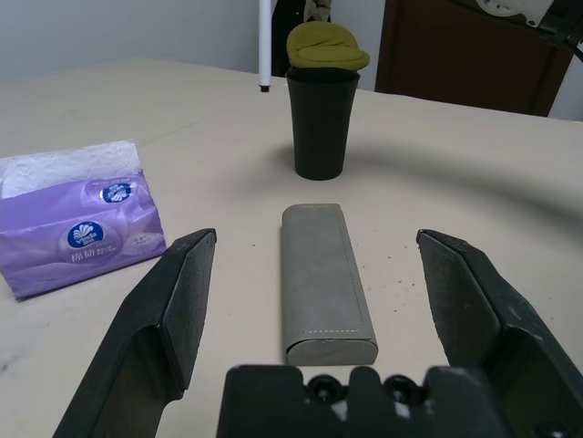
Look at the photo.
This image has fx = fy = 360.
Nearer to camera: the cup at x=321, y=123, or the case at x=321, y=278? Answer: That would be the case.
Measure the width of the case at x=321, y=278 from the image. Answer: Somewhere near 58 millimeters.
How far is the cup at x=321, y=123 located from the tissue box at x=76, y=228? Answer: It comes to 255 millimeters.
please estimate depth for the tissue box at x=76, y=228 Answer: I'd estimate 269 millimeters.
